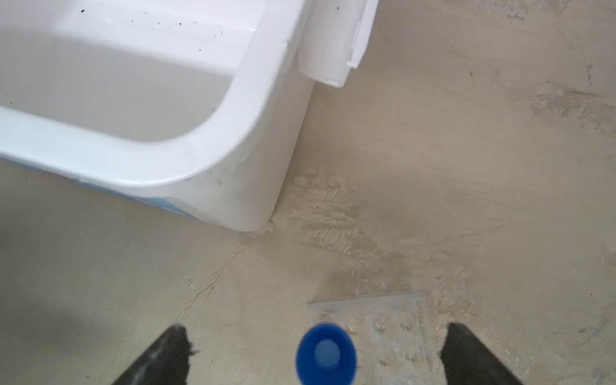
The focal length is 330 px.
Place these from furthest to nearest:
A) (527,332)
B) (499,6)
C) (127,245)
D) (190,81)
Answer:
(499,6) → (190,81) → (127,245) → (527,332)

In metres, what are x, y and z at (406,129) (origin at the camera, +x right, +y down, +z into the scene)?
(0.088, -0.054, 0.288)

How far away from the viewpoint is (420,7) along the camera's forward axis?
33.4 cm

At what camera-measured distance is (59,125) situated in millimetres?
101

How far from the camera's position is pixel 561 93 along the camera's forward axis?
0.29m

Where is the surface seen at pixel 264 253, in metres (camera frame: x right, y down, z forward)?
(-0.033, 0.042, 0.260)

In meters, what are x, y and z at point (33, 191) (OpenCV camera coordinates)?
(-0.230, -0.003, 0.285)

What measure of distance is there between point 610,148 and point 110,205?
16.74 inches

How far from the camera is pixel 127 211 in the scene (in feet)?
0.90

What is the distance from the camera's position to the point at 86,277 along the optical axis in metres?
0.26

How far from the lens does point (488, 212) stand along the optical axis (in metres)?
0.26

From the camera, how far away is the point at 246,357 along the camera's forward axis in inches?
9.41

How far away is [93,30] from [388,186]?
1.087 ft

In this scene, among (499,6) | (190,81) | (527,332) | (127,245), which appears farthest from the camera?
(499,6)

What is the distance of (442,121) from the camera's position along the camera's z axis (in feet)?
0.95

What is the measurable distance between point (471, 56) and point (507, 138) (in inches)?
3.41

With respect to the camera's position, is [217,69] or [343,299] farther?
[217,69]

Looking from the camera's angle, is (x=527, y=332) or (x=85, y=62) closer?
(x=527, y=332)

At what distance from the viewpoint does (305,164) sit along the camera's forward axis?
282 millimetres

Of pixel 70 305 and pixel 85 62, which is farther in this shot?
pixel 85 62

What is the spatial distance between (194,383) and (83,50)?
0.30 metres

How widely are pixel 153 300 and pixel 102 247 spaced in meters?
0.06

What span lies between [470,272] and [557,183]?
107mm
